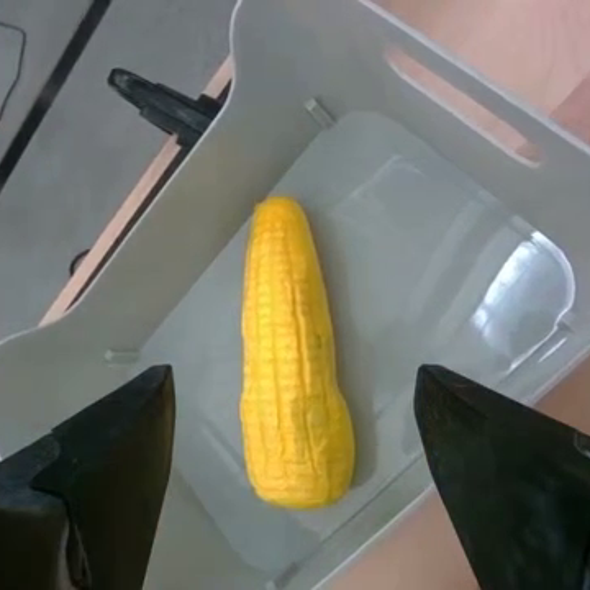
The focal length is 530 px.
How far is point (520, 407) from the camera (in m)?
0.08
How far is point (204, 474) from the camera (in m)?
0.25
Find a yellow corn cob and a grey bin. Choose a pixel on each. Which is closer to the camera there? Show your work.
Yellow corn cob: at (290, 351), depth ~ 19.7 cm
Grey bin: at (569, 215), depth ~ 15.4 cm
Depths: 15.4 < 19.7
Closer: grey bin
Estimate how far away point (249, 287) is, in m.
0.21
